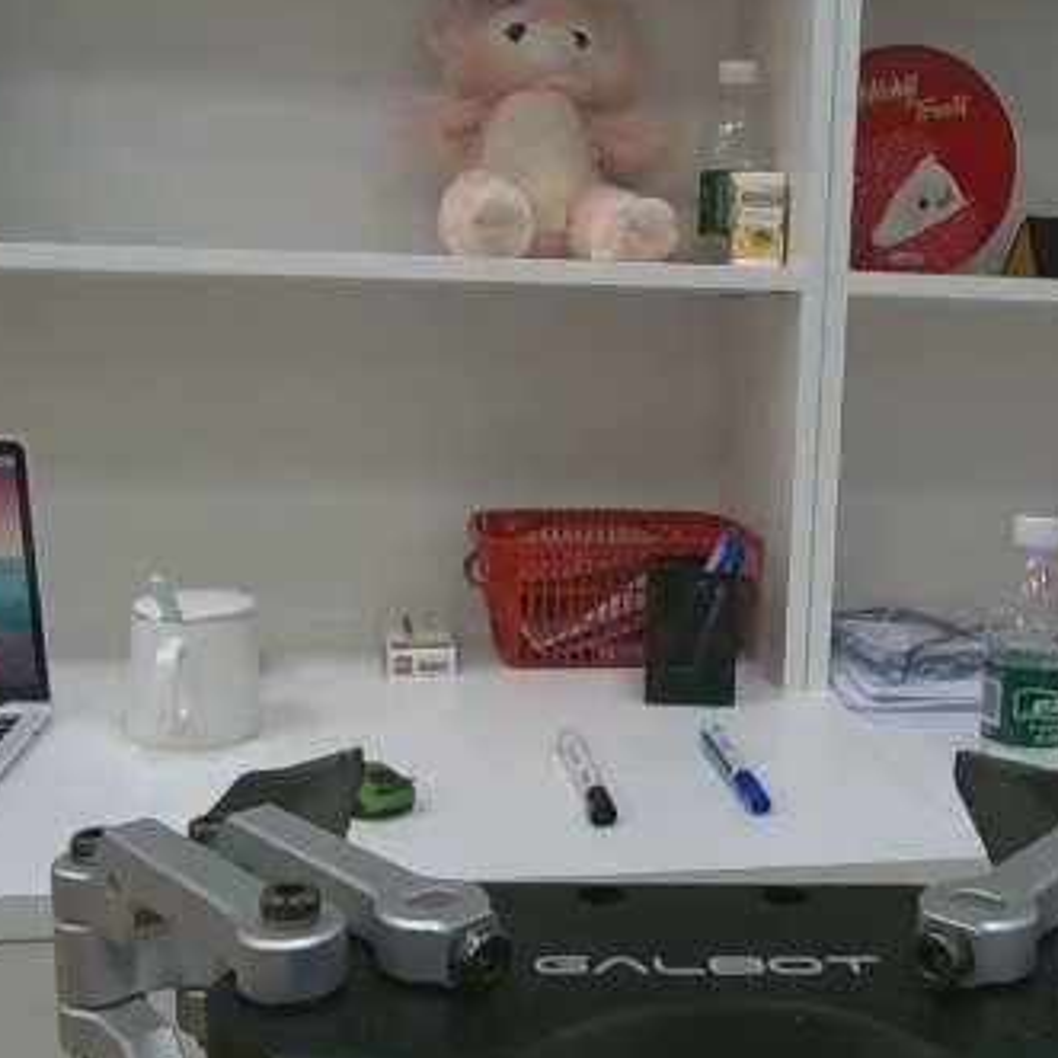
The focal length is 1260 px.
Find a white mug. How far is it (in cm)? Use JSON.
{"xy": [193, 663], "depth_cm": 84.0}
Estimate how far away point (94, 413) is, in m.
1.153
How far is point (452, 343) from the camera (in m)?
1.193
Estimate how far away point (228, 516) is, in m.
1.183
